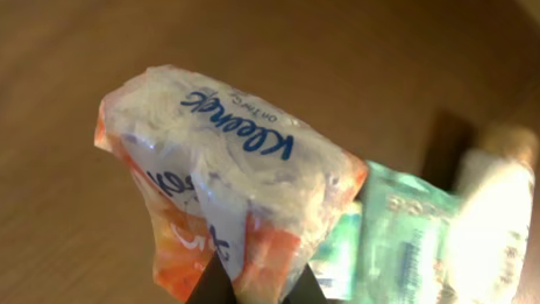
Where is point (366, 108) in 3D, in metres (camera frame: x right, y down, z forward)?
(0.085, -0.038, 0.338)

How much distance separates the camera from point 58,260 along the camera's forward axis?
0.270m

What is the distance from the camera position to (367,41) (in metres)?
0.344

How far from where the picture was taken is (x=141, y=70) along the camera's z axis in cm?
29.5

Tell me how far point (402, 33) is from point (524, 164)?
5.96 inches

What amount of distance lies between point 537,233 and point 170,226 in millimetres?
385

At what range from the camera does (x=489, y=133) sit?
1.090 ft

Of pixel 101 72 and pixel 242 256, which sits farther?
pixel 101 72

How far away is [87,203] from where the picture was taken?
27.8 cm

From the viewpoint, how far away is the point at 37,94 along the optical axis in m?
0.276

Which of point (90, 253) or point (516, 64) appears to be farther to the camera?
point (516, 64)

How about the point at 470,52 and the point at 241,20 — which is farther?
the point at 470,52

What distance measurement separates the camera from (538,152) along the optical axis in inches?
14.79

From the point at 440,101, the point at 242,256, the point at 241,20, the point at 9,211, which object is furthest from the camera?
the point at 440,101

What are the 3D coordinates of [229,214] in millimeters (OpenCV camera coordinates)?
(-8, 13, 76)

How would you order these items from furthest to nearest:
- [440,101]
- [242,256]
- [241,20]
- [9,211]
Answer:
[440,101] > [241,20] > [9,211] > [242,256]

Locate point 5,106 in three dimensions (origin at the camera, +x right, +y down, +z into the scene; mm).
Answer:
(-198, -34, 270)

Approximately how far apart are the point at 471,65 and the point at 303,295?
1.211 feet

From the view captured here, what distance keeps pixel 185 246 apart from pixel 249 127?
41mm

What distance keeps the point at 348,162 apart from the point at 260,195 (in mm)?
24

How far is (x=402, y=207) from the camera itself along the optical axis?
0.294 metres

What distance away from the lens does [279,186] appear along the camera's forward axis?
0.254 feet

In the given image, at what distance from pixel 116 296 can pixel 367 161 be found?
22.5 cm
